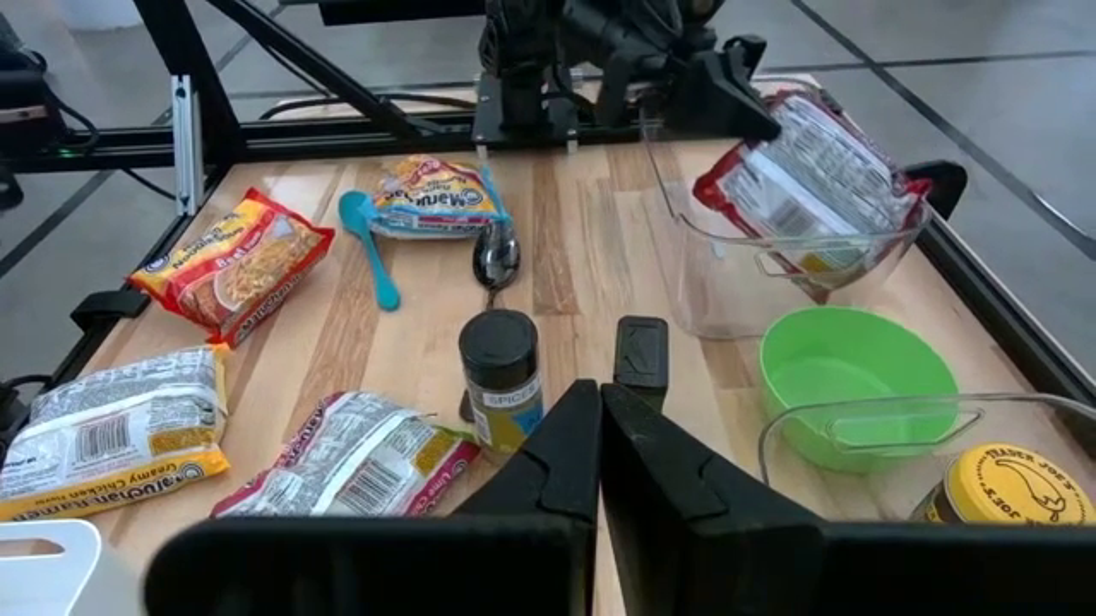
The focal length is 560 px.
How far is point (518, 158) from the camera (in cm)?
66.1
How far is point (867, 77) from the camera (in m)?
2.94
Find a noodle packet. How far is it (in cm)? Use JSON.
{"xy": [223, 281], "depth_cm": 45.1}
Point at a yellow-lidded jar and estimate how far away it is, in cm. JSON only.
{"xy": [1002, 486], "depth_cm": 22.7}
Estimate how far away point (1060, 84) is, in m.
2.77
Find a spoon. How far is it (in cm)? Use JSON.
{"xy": [355, 204], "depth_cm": 55.9}
